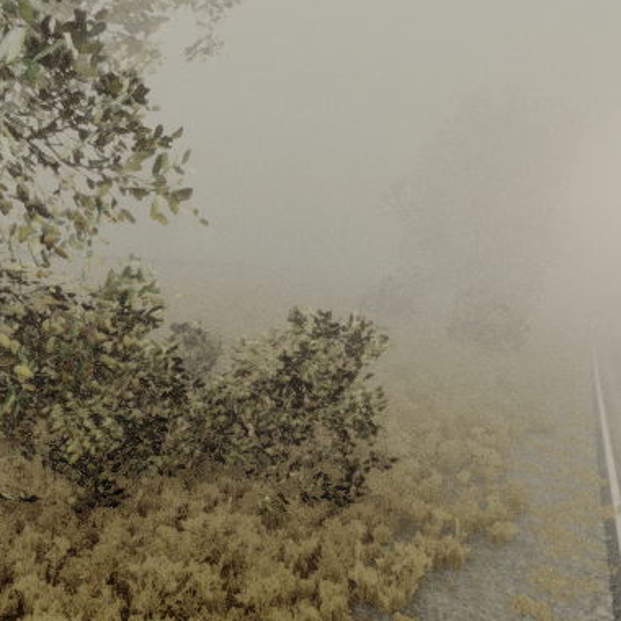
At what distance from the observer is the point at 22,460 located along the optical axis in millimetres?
8751

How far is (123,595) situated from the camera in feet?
21.7

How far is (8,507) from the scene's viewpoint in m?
7.81

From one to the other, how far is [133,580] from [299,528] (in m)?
2.94

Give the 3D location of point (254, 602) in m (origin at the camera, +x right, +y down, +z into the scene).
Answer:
(-0.73, 3.67, 6.36)

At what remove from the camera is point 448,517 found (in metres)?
9.55

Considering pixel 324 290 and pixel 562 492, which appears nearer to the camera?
pixel 562 492

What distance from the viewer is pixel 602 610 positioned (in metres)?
8.11

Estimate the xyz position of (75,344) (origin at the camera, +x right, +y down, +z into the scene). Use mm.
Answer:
(-2997, 434, 6406)

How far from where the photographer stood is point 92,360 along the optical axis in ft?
26.2

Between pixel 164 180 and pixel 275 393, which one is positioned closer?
pixel 164 180

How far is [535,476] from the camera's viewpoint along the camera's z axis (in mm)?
13143

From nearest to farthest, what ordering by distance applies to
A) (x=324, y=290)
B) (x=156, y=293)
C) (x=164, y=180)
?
(x=164, y=180) < (x=156, y=293) < (x=324, y=290)

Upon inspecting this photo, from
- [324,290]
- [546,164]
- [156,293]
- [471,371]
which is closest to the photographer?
[156,293]

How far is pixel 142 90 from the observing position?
4641 mm

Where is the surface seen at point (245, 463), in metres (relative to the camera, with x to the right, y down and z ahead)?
(-1.32, 3.05, 10.18)

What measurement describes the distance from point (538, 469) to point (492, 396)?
20.9 ft

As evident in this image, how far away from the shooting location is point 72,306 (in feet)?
26.0

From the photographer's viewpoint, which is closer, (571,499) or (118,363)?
(118,363)

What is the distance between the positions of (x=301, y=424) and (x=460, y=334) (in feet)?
83.0
